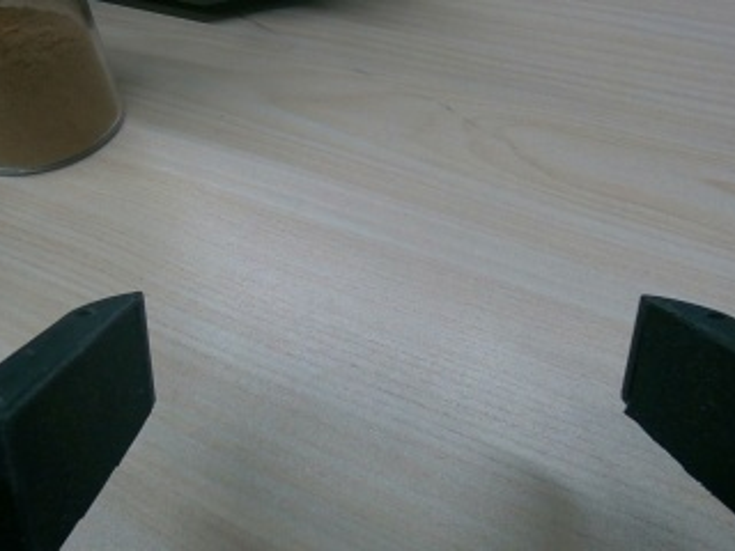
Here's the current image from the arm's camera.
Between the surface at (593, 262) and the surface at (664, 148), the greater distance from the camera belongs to the surface at (664, 148).
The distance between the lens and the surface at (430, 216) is 16 cm.
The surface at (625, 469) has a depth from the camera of 12 cm.
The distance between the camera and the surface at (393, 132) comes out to 19 cm.
